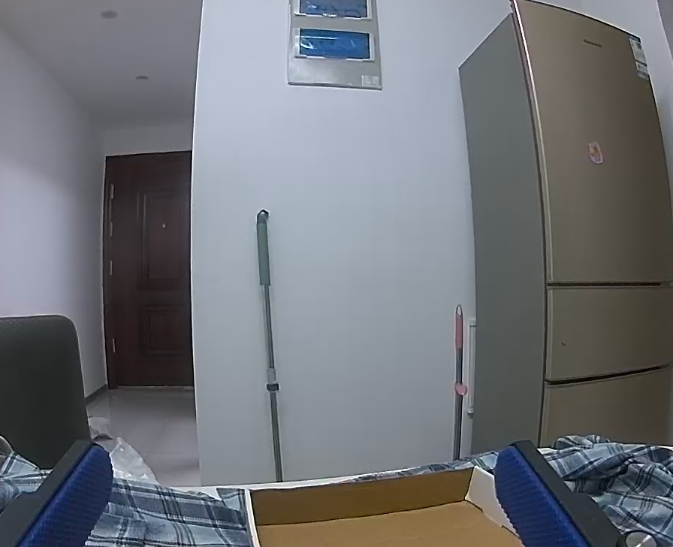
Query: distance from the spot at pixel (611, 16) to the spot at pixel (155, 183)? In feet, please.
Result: 12.3 ft
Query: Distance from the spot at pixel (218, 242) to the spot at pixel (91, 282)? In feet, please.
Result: 9.0 ft
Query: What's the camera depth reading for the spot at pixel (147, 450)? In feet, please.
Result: 8.0 ft
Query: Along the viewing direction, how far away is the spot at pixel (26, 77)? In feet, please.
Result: 7.4 ft
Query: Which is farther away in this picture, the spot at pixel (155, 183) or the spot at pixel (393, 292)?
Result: the spot at pixel (155, 183)
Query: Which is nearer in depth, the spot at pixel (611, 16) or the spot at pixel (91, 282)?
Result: the spot at pixel (611, 16)
